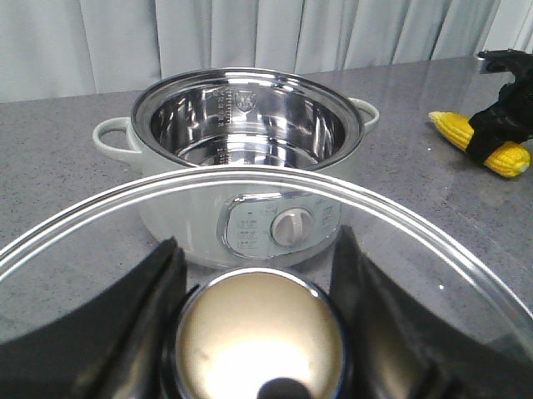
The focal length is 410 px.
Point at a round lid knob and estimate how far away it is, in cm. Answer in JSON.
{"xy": [291, 224], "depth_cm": 35.3}
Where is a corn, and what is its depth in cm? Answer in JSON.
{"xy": [510, 160], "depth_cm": 57.9}
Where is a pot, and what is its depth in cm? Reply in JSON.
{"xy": [231, 115], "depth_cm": 52.1}
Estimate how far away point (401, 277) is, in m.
0.434
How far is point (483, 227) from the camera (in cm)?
50.7
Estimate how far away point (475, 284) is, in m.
0.149
